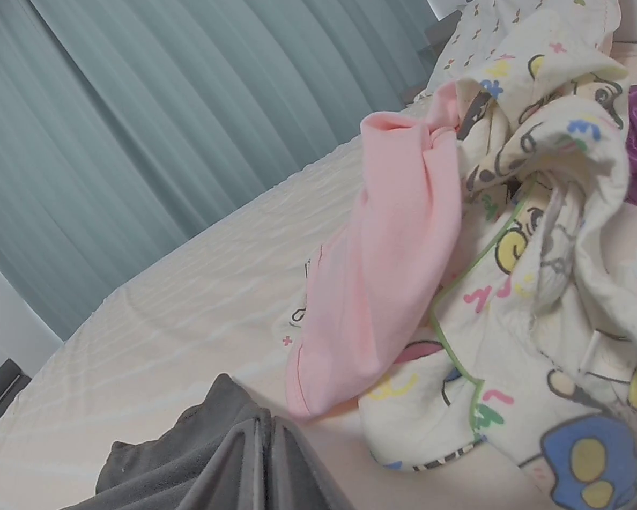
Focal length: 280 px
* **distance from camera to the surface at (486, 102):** 0.121 metres
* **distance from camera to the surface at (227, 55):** 1.102 metres
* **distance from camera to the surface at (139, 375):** 0.276 metres
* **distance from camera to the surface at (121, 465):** 0.143 metres
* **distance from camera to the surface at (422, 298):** 0.102 metres
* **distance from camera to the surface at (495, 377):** 0.085 metres
